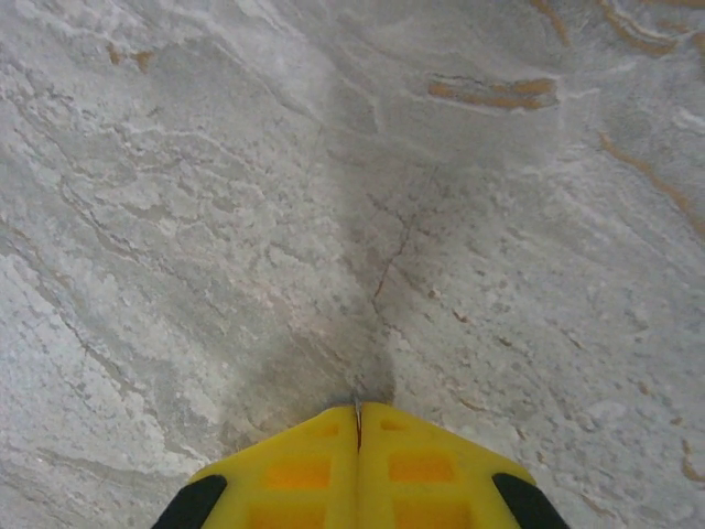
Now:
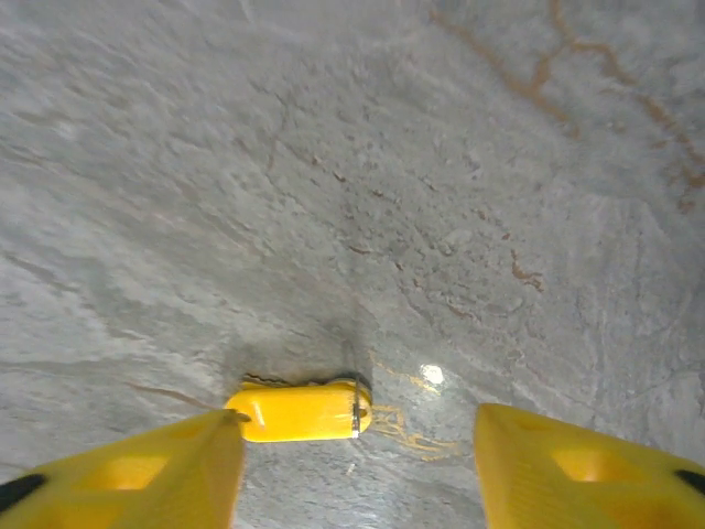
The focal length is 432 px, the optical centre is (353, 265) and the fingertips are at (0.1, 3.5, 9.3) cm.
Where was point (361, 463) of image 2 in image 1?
out of view
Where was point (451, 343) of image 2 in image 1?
out of view
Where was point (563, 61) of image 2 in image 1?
out of view
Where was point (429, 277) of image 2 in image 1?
[559, 453]
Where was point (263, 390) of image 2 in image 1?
out of view
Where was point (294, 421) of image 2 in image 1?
out of view
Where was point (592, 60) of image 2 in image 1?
out of view
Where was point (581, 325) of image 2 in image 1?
out of view
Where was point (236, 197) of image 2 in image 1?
[332, 321]
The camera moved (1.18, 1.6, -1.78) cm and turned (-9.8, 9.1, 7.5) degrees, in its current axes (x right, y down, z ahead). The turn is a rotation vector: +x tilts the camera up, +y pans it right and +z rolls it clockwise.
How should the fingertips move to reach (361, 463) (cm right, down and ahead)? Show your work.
Same point in image 1: out of view, so can't triangulate
Depth by eye ~ 15.0 cm
Right of the camera = (x - centre x) * depth / focal length = (361 - 353) * 15.0 / 432 = 0.3 cm
Down from the camera = (y - centre y) * depth / focal length = (463 - 265) * 15.0 / 432 = 6.9 cm
Offset = (right, down, depth) - fingertips = (0.3, 6.9, 15.0) - (0.1, 3.5, 9.3) = (0.2, 3.4, 5.7) cm
Between the fingers? no
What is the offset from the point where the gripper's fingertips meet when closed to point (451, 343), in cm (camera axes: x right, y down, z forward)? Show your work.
Same point in image 1: out of view, so can't triangulate
Depth by eye ~ 13.1 cm
Right of the camera = (x - centre x) * depth / focal length = (451 - 353) * 13.1 / 432 = 3.0 cm
Down from the camera = (y - centre y) * depth / focal length = (343 - 265) * 13.1 / 432 = 2.4 cm
Offset = (right, down, depth) - fingertips = (3.0, 2.4, 13.1) - (0.1, 3.5, 9.3) = (2.9, -1.1, 3.8) cm
Between the fingers? no
